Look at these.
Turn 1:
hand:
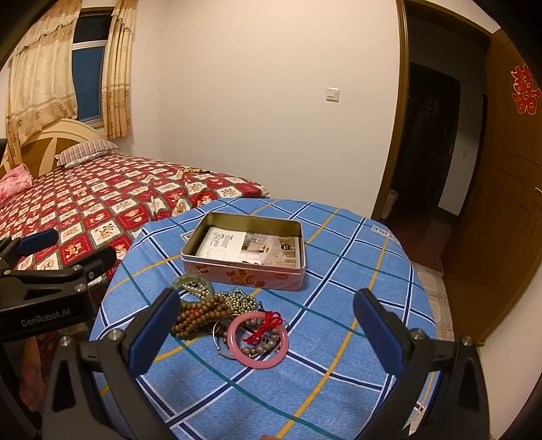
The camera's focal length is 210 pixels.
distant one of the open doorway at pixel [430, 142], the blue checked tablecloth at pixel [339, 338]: The open doorway.
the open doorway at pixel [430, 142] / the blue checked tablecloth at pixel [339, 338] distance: 289 cm.
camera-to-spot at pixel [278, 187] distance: 165 cm.
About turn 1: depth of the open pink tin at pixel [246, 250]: 39 cm.
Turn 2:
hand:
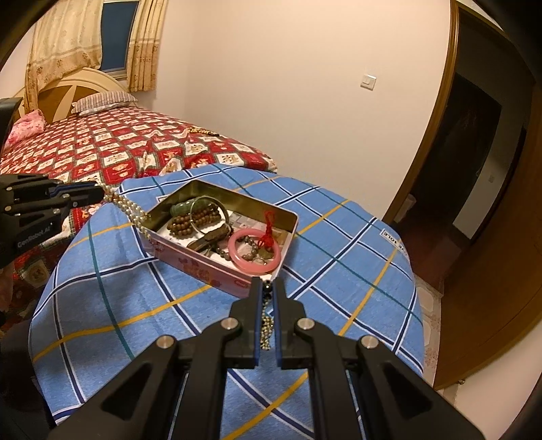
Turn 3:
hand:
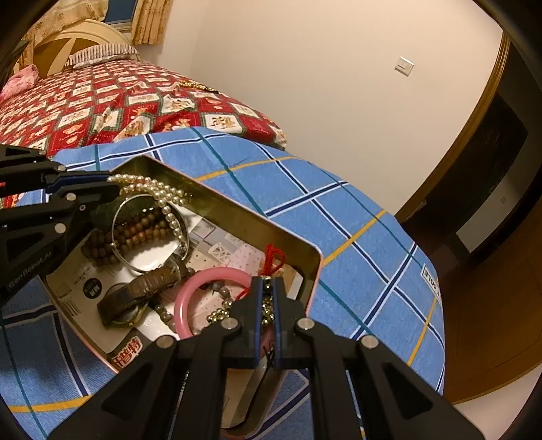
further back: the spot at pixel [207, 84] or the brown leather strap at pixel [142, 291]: The spot at pixel [207, 84].
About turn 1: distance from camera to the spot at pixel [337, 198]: 143 cm.
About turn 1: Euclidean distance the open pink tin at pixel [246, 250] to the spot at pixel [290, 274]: 12 cm.
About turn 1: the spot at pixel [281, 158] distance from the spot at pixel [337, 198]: 52 cm.
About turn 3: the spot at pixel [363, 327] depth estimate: 17 cm.
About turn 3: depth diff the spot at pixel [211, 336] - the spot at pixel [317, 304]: -11 cm.
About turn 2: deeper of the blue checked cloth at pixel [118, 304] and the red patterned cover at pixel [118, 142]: The red patterned cover.
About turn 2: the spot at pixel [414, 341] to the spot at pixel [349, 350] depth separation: 14 cm.
